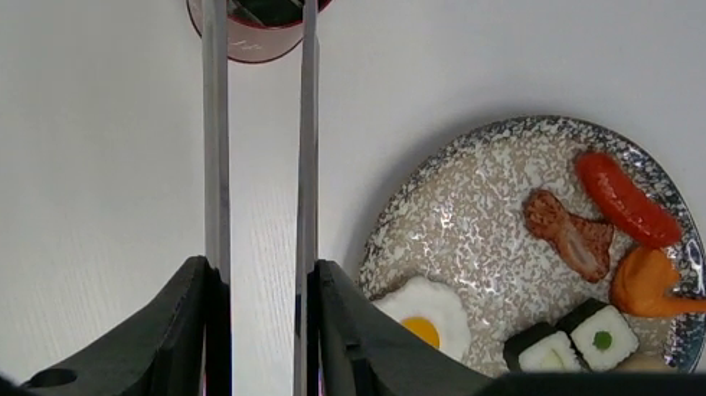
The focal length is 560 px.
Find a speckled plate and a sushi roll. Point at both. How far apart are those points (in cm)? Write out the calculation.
Speckled plate: pixel (453, 228), depth ≈ 39.4 cm
Sushi roll: pixel (604, 339), depth ≈ 39.0 cm
Offset in the image plane ≈ 13.1 cm
Depth offset = 39.4 - 39.0 = 0.4 cm
Distance = √(offset in the image plane² + depth offset²) = √(13.1² + 0.4²) = 13.1 cm
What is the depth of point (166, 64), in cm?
37.0
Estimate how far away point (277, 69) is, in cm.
37.9
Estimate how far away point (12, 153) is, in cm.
36.2
